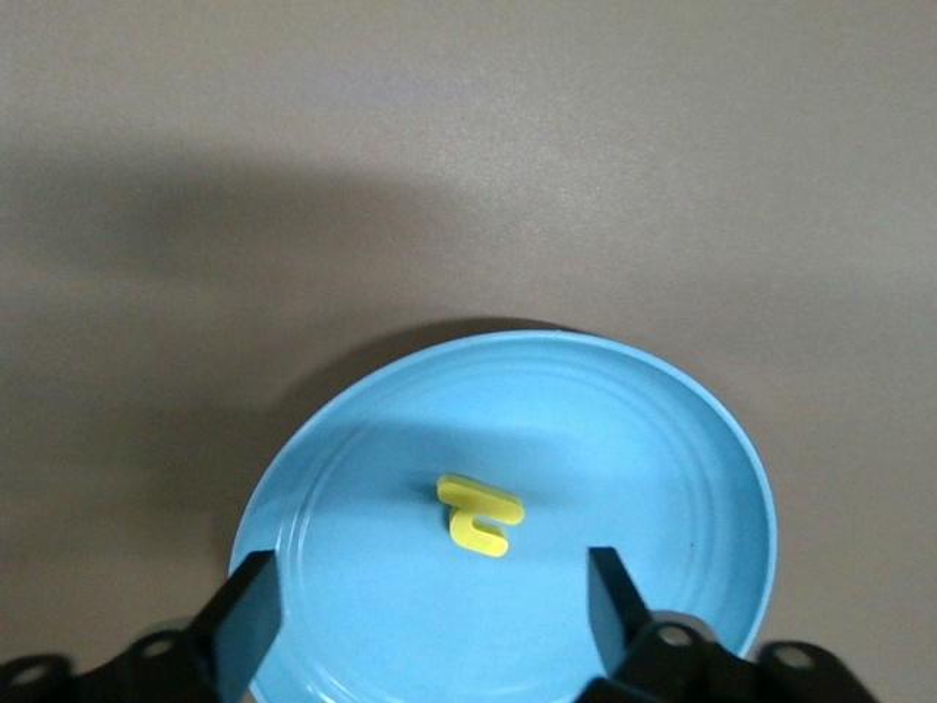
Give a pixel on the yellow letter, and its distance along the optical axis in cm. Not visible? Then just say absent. column 478, row 513, 20.2 cm
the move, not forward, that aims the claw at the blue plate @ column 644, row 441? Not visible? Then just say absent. Right by 7.6 cm, then up by 2.2 cm
